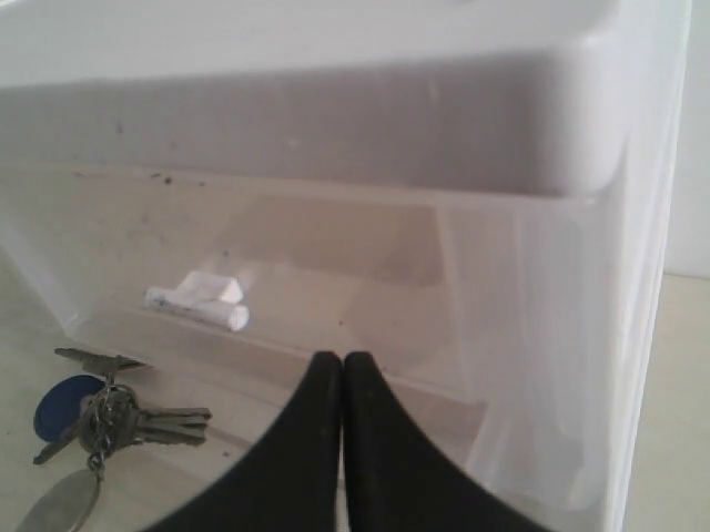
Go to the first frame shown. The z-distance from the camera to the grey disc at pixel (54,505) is 31.1 cm.
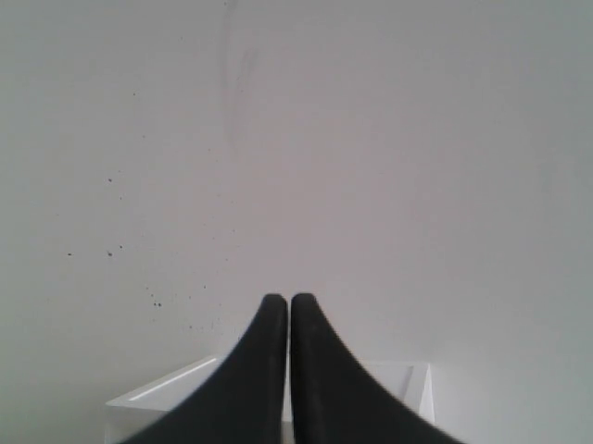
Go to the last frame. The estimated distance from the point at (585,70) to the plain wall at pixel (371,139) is 27.6 cm.
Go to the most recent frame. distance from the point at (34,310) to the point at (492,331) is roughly 78.0 cm
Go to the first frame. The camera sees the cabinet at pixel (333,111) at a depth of 7.2 cm.
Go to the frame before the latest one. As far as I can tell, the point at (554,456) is 11.7 cm from the camera.
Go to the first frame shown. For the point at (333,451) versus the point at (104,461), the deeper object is the point at (104,461).
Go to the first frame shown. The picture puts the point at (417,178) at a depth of 7.0 cm.
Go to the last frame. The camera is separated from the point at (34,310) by 85.0 cm.
